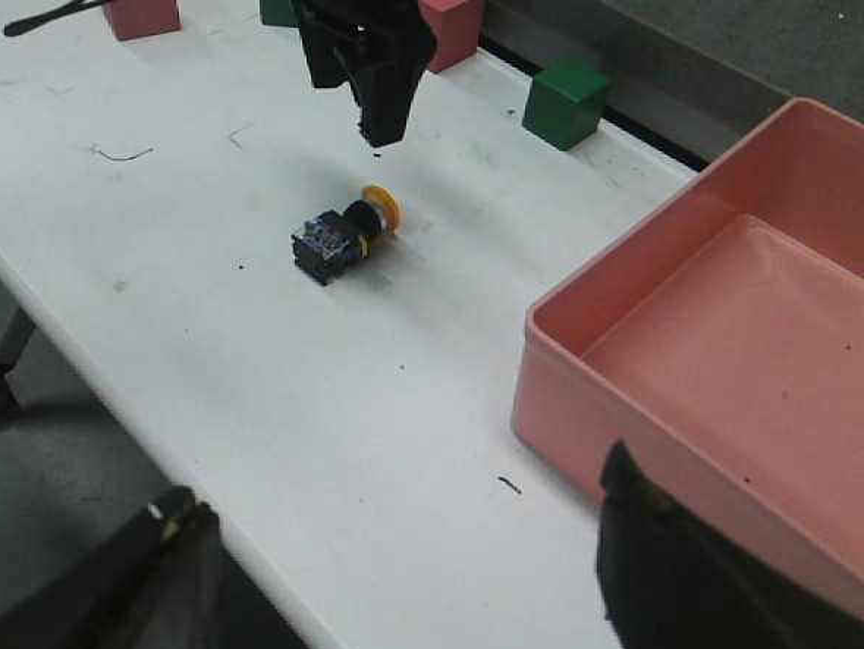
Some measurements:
I'd like the distance from the camera to the pink bin @ (x=706, y=341). (Unit: millimeters)
Answer:
492 millimetres.
Sideways distance, fingertips to the pink bin @ (x=706, y=341), in millimeters?
Answer:
Right by 208 millimetres.
